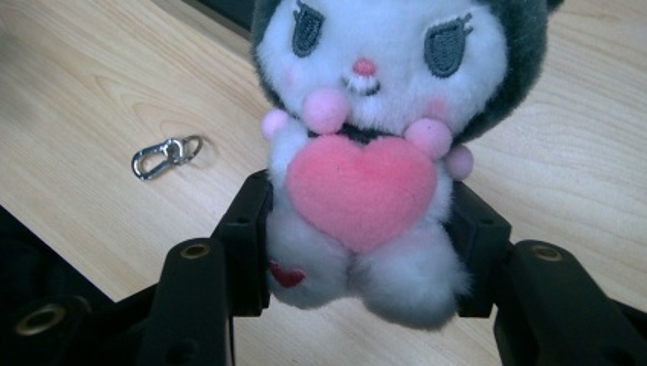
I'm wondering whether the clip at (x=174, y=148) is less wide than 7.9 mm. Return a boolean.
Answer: False
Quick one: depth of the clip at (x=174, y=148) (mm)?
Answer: 253 mm
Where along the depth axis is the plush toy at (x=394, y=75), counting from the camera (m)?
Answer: 0.075 m
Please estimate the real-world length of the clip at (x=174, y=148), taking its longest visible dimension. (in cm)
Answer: 6.1 cm
